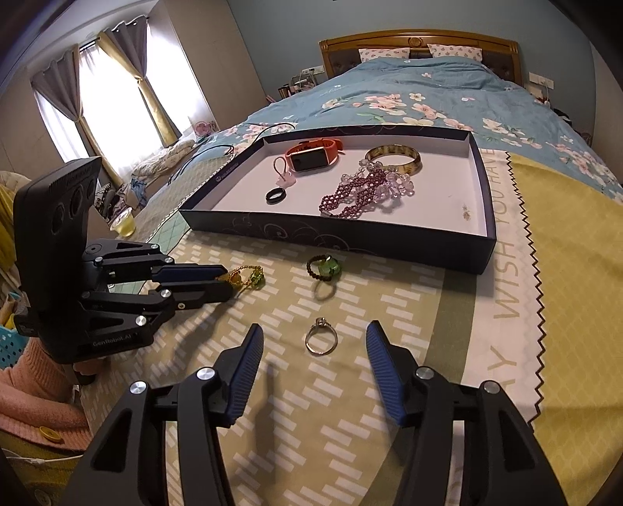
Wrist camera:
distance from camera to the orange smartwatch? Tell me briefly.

Roughly 25.4 cm from the viewpoint.

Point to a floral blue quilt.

(428, 97)

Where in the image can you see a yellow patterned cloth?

(350, 408)

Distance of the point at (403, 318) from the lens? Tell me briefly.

Somewhere near 12.8 cm.

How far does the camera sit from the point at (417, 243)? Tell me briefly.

Close to 13.5 cm.

